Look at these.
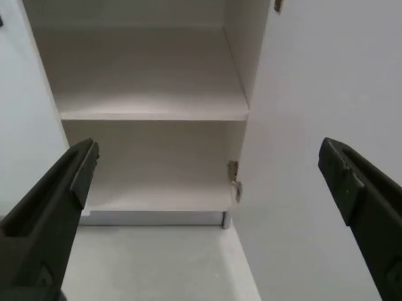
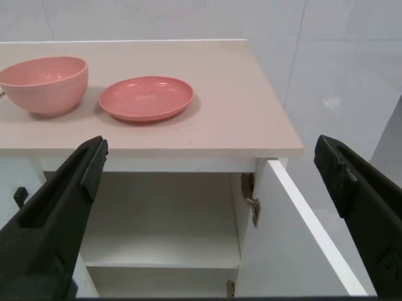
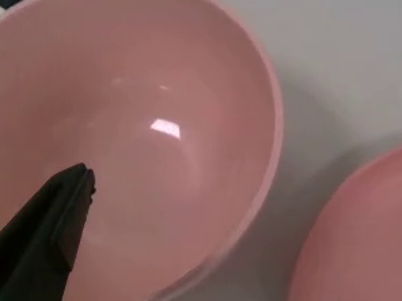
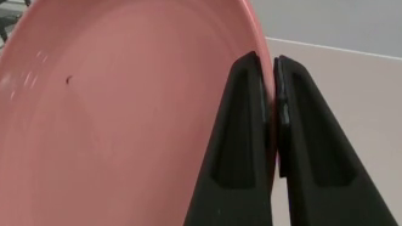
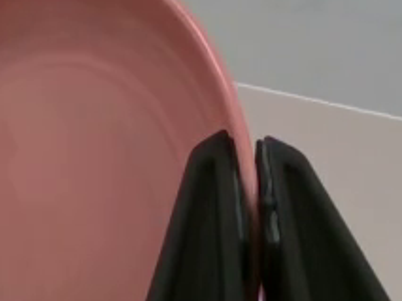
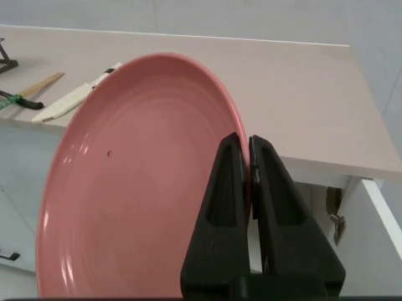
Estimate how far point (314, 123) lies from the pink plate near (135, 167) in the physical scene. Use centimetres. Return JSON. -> {"result_cm": 35.6}
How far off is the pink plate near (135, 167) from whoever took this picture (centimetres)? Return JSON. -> {"result_cm": 17.9}
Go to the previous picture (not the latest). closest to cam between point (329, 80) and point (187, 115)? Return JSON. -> {"result": "point (187, 115)"}
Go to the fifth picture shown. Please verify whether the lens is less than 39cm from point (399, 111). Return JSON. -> {"result": false}
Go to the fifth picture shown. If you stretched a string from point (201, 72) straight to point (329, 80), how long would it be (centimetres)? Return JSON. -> {"result_cm": 82.9}
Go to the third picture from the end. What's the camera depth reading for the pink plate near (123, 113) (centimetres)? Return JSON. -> {"result_cm": 17.3}
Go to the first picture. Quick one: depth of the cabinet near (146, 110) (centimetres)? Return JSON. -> {"result_cm": 56.4}
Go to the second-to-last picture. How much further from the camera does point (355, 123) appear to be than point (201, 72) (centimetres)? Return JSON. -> {"result_cm": 71.6}
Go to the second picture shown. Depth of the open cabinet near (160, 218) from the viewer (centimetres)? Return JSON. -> {"result_cm": 73.5}
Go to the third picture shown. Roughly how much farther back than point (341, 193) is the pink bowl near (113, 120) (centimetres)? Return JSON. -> {"result_cm": 5.2}
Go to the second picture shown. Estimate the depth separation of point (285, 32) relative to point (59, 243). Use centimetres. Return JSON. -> {"result_cm": 79.8}
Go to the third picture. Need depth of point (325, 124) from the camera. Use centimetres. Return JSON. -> {"result_cm": 23.4}
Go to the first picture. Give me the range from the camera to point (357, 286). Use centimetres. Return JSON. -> {"result_cm": 30.7}
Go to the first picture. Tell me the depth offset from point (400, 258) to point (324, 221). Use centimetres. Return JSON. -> {"result_cm": 27.6}
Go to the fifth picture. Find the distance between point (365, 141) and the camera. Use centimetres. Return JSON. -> {"result_cm": 79.3}
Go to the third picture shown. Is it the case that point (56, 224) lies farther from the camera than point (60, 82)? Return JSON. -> {"result": false}
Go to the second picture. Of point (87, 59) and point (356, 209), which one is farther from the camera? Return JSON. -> {"result": "point (87, 59)"}
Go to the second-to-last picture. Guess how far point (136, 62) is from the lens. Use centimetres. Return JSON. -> {"result_cm": 15.2}
